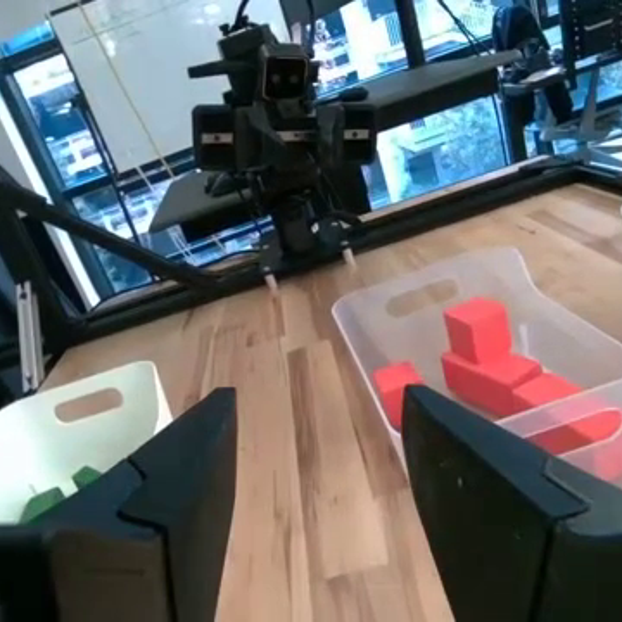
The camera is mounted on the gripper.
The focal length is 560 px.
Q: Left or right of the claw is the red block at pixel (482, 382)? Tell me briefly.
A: Hmm, right.
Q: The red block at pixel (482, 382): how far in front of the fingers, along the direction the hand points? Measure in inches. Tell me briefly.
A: 9 inches or so.
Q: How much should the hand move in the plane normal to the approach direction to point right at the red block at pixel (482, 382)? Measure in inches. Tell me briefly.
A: Move the gripper 5 inches right and 4 inches down.
